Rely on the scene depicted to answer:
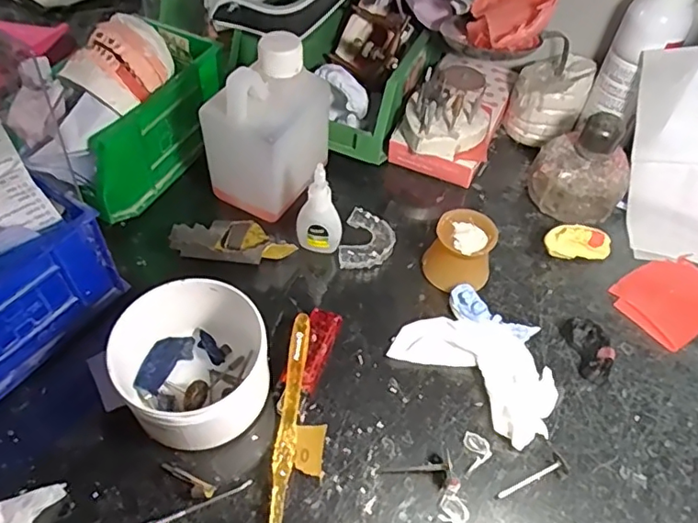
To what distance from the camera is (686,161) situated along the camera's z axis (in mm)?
452

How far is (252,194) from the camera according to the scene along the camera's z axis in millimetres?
454

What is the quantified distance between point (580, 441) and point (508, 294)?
0.119 meters

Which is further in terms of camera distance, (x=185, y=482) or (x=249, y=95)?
(x=249, y=95)

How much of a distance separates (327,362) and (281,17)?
0.298m

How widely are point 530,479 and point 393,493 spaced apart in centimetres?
8.6

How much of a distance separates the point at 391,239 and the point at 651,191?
0.216m

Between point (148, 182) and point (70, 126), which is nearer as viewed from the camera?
point (70, 126)

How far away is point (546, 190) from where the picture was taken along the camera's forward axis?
18.73 inches

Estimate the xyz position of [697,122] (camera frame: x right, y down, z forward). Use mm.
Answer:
(265, -106, 439)

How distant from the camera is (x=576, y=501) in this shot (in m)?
0.351

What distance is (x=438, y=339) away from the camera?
1.320ft

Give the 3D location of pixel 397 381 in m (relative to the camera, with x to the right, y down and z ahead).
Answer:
(0.033, 0.084, 0.394)

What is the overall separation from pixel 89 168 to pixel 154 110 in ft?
0.222

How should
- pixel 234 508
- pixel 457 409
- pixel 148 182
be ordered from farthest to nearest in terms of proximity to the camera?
pixel 148 182 > pixel 457 409 > pixel 234 508

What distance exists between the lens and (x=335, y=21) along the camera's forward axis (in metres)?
0.522

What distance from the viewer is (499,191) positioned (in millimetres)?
515

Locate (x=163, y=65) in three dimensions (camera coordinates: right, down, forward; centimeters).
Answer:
(-14.4, -15.2, 43.1)

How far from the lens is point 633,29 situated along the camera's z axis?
0.455 meters

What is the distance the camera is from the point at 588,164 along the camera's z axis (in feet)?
1.506

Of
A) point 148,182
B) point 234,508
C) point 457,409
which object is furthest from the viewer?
point 148,182

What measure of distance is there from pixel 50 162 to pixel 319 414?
27.5cm

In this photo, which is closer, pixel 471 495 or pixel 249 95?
pixel 471 495
